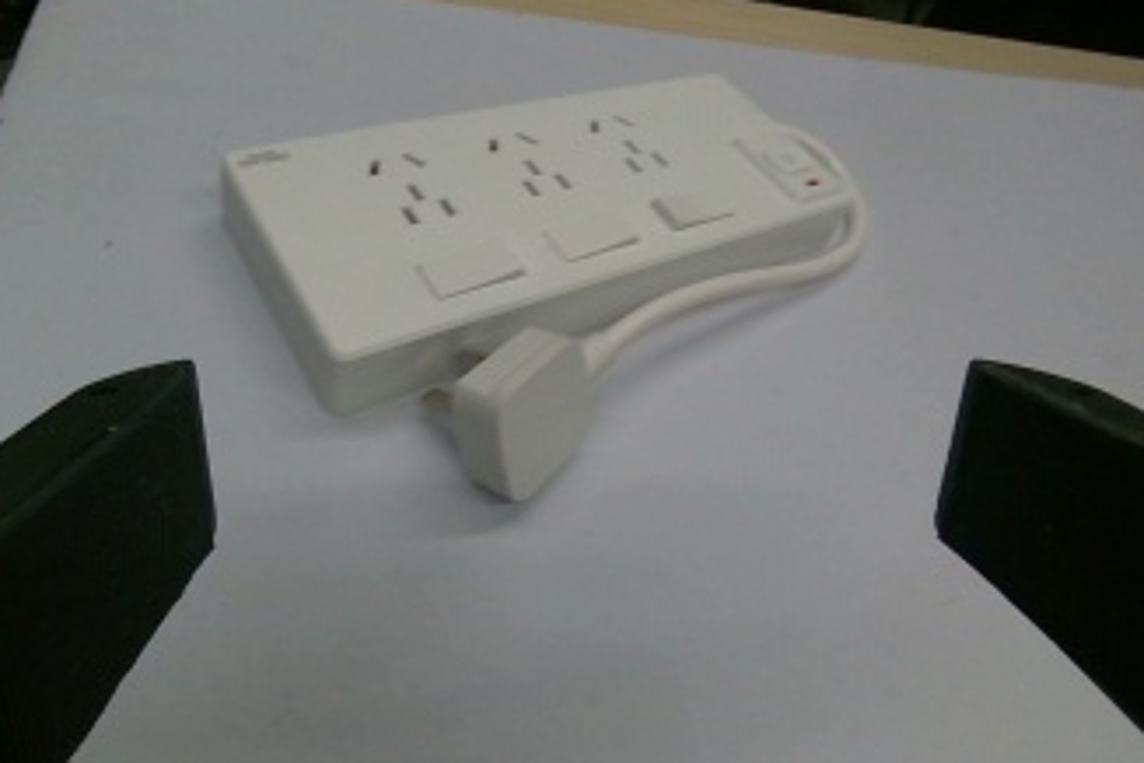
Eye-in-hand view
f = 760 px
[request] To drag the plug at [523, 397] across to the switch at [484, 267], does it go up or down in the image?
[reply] up
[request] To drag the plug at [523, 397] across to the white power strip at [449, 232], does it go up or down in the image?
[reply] up
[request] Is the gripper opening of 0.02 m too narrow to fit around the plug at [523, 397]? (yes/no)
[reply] yes
